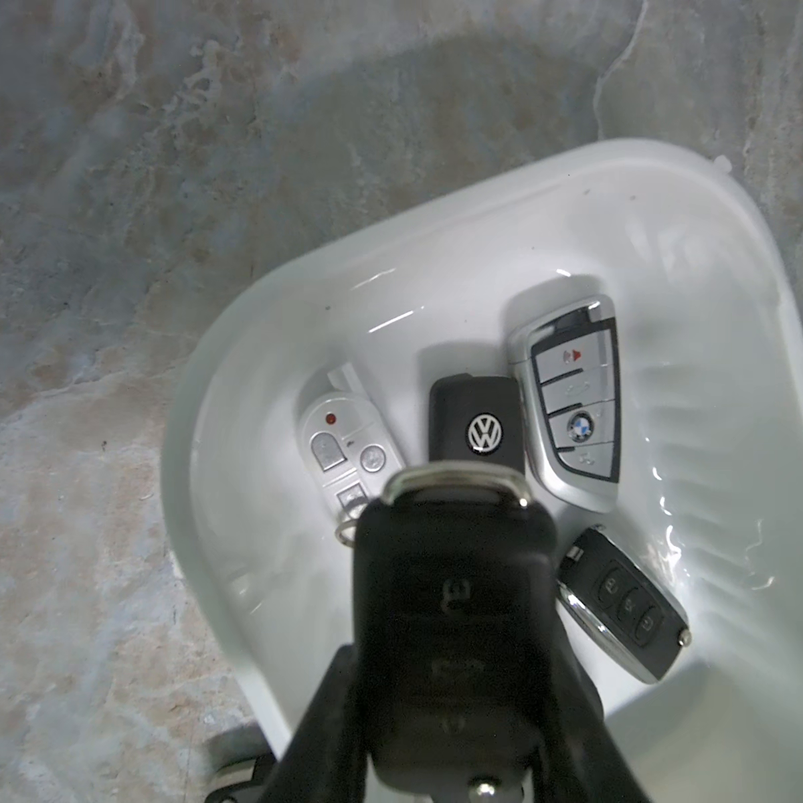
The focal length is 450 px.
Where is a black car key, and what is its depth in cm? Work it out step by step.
Pixel: (611, 597)
Edge pixels: (590, 635), (648, 579)
Size in pixels = sqrt((648 - 590)**2 + (635 - 579)**2) = 81 px
Real size ~ 3.0 cm
Depth = focal length * real size / size in pixels = 450 * 3.0 / 81 = 16.7 cm
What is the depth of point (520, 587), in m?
0.071
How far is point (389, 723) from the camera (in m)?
0.074
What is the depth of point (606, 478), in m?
0.164
